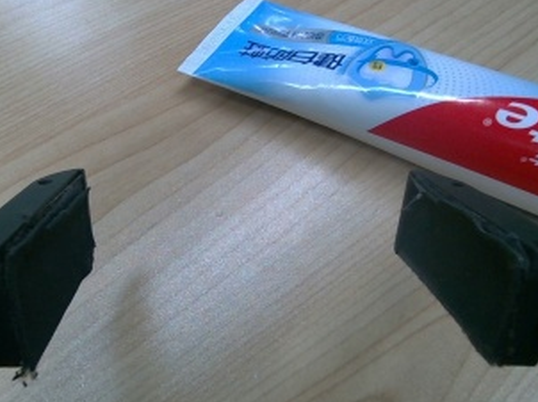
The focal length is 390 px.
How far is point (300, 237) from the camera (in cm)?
13.4
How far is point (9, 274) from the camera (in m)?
0.066
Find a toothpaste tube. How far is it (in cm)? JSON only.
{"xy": [492, 128], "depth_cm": 11.9}
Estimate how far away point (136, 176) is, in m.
0.145
